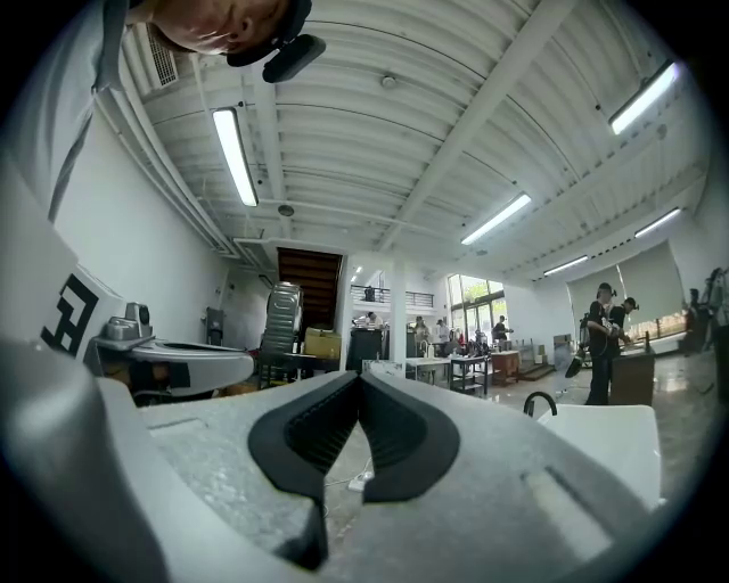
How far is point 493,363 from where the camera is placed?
10.766ft

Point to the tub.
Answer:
(604,438)

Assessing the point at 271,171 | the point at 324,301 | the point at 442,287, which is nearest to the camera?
the point at 271,171

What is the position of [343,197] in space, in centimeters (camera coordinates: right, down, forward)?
(-23.8, -122.8, 216.3)

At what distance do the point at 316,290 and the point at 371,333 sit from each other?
179.1cm

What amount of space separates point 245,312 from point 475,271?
607.0 cm

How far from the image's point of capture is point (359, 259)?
10.823ft

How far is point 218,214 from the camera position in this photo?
233.5 centimetres

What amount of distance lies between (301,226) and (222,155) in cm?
161.0

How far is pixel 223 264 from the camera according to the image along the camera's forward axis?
3.348 m

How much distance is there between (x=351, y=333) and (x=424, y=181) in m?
2.652

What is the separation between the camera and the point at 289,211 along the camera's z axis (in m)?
1.915

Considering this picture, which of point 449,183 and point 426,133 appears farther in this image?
point 449,183

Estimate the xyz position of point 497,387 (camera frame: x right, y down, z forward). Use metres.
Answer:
(2.977, 2.177, 2.881)

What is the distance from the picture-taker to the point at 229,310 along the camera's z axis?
3684mm

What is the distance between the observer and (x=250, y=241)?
2.707 metres

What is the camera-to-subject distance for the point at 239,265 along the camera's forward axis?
3984 millimetres

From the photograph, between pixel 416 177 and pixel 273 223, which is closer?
pixel 416 177
